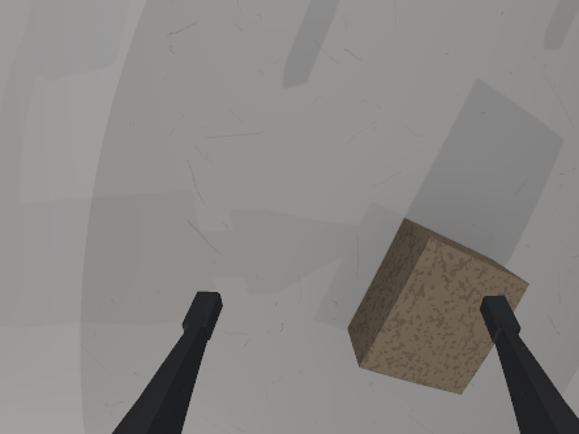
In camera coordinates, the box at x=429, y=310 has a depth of 145 millimeters.
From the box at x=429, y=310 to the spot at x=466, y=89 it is 106 millimeters.
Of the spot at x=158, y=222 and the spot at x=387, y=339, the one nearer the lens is the spot at x=387, y=339.
